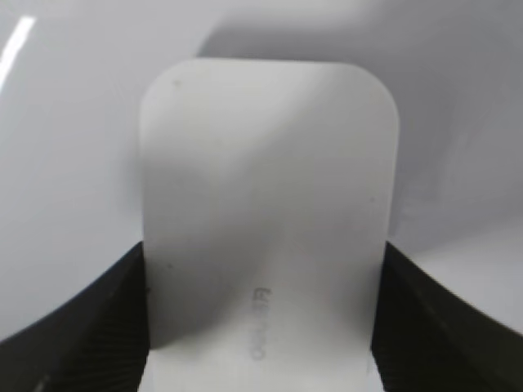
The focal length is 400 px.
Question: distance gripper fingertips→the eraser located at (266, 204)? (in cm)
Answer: 3.1

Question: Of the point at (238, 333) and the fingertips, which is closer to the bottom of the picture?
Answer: the point at (238, 333)

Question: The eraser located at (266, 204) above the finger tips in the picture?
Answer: yes

